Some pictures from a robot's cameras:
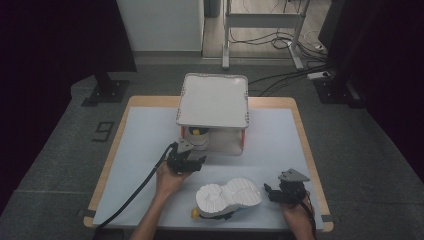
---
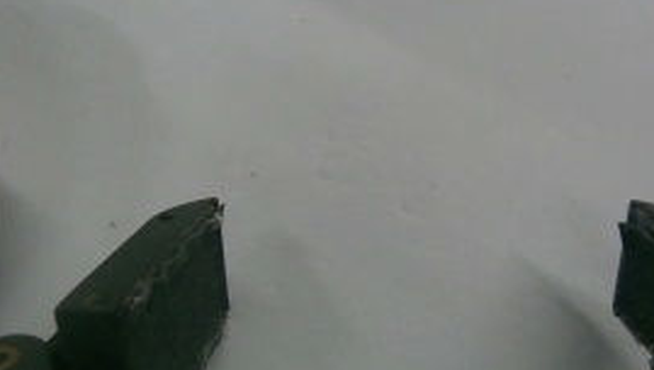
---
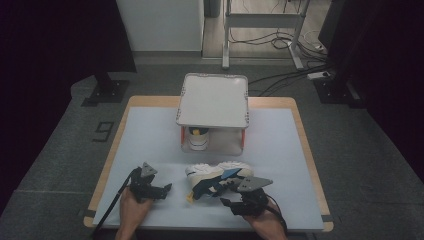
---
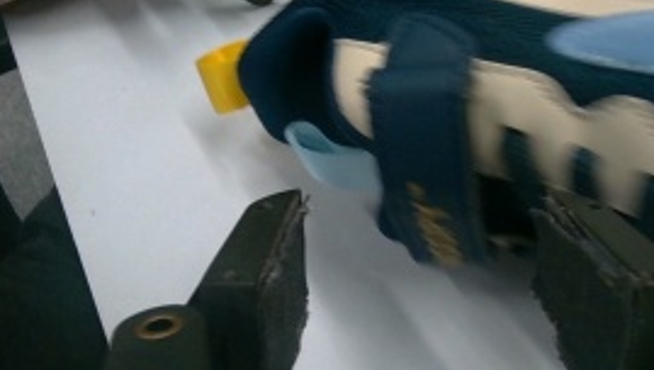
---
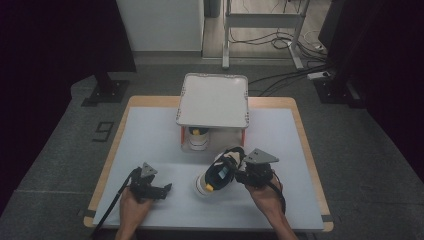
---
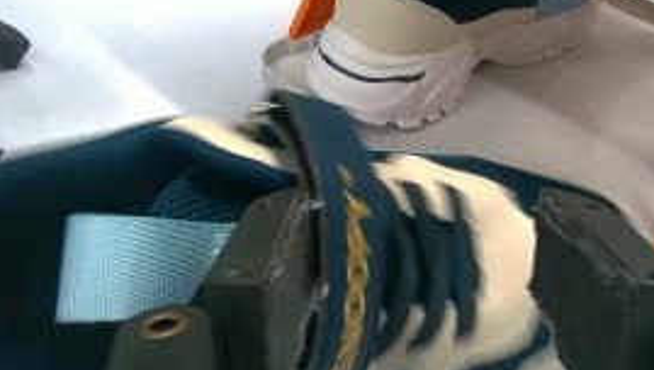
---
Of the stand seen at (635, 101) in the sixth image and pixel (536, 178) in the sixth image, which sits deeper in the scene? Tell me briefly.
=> Probably the stand seen at (635, 101) in the sixth image.
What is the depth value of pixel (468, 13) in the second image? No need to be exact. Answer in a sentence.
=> Pixel (468, 13) in the second image sits about 15 cm away.
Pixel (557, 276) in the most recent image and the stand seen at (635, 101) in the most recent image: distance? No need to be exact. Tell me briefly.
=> About 27 cm apart.
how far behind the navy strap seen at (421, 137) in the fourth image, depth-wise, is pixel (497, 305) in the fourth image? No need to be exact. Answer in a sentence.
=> It's 3 cm farther away.
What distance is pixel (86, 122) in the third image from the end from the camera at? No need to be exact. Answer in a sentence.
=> It's about 24 cm away.
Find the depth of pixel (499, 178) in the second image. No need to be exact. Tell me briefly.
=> Estimated at 12 cm.
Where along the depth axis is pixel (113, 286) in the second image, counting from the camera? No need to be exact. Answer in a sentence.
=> It's 7 cm away.
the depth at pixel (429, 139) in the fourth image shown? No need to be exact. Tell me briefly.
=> 13 cm.
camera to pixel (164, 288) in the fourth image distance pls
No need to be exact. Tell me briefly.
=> Looks like 18 cm.
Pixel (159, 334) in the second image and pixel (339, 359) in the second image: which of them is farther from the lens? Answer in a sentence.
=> Pixel (339, 359) in the second image is deeper.
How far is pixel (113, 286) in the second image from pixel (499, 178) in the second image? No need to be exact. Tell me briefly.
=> roughly 9 cm
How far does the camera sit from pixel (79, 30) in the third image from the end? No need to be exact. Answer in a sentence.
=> Pixel (79, 30) in the third image from the end sits about 29 cm away.
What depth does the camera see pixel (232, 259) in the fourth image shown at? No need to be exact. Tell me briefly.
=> 8 cm.
